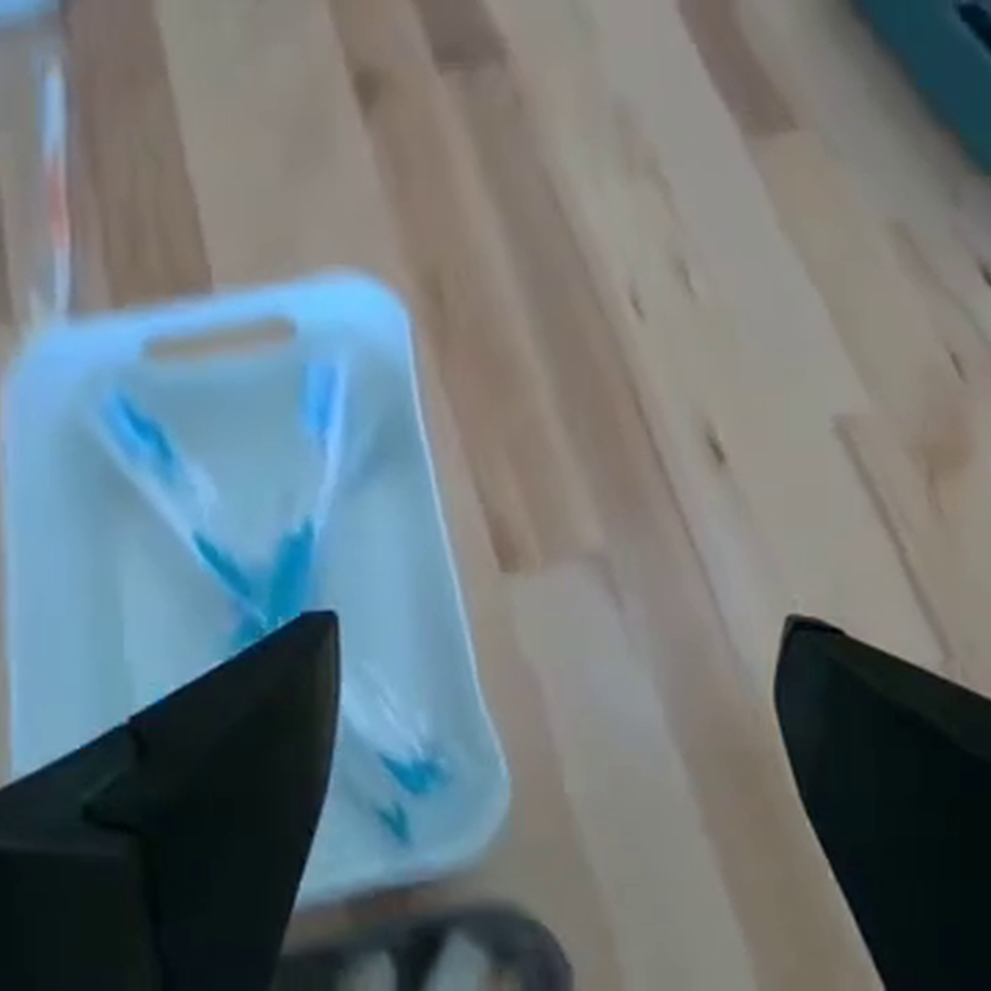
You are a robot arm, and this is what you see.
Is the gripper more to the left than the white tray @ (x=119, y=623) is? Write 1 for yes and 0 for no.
0
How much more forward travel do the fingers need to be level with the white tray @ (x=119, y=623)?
20.9 centimetres
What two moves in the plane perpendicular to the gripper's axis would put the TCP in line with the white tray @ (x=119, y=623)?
left by 15.0 centimetres, then down by 10.9 centimetres
